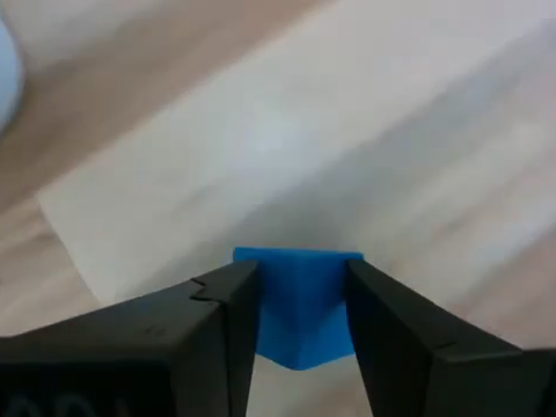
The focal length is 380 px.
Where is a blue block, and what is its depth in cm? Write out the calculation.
Position in the image: (298, 304)
Edges: (291, 368), (298, 249)
Size in the image = √((298 − 291)² + (368 − 249)²) = 119 px
Physical size ≈ 3.1 cm
Depth = focal length × physical size / size in the image = 380 × 3.1 / 119 = 9.9 cm
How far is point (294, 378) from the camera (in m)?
0.113
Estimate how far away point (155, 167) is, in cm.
11.5
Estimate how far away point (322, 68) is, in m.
0.113
